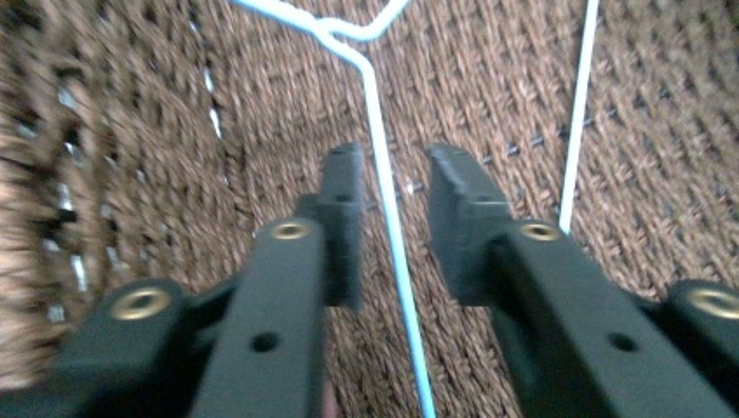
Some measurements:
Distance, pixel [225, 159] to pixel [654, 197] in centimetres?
The estimated distance from pixel [654, 197] to pixel [225, 159] is 19.0 centimetres.
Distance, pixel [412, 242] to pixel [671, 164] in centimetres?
The estimated distance from pixel [671, 164] to pixel [412, 242] is 11.8 centimetres.
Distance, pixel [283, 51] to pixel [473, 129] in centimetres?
The estimated distance from pixel [473, 129] to pixel [283, 51] is 9.9 centimetres.
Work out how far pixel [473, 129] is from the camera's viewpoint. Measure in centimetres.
As far as I can tell, pixel [473, 129] is 17.2 centimetres from the camera.
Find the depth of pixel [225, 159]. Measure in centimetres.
The z-distance from the camera to pixel [225, 159] is 17.4 centimetres.
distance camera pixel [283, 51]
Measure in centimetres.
From where the picture was taken, pixel [283, 51] is about 18.4 centimetres away.
